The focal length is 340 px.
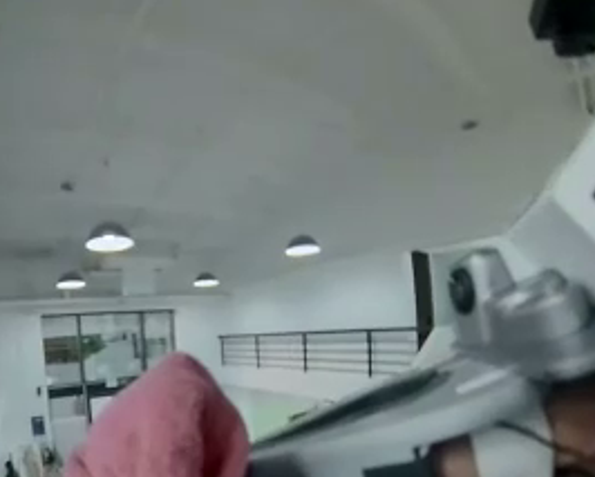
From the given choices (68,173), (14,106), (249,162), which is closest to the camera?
(14,106)

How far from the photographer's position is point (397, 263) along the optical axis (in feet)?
19.619

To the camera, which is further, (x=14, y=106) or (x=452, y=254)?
(x=452, y=254)

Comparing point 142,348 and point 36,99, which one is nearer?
point 36,99

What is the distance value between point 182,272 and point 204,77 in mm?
5539

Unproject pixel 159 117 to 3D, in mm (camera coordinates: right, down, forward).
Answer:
(-1470, -1471, 3777)

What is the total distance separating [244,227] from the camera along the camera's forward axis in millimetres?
7259

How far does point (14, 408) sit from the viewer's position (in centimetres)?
436.5

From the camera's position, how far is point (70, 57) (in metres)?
2.580

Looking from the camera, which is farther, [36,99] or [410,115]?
[410,115]

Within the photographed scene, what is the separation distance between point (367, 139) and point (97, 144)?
3.542m

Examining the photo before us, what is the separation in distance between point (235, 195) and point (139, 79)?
2999 millimetres

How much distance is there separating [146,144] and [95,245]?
1631 mm

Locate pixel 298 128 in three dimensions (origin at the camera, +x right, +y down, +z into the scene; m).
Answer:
(0.051, -1.415, 4.646)

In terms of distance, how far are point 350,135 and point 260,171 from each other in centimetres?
141.4

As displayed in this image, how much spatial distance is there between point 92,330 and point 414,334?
21.526 feet

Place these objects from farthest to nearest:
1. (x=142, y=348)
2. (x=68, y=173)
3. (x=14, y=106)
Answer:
(x=142, y=348), (x=68, y=173), (x=14, y=106)

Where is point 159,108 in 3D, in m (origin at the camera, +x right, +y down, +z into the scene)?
(-1.413, -1.525, 3.648)

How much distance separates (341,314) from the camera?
21.052 ft

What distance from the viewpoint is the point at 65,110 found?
10.229ft

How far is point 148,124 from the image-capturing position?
382.4cm

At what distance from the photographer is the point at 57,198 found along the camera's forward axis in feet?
14.591

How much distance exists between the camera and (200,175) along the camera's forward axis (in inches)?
203.26
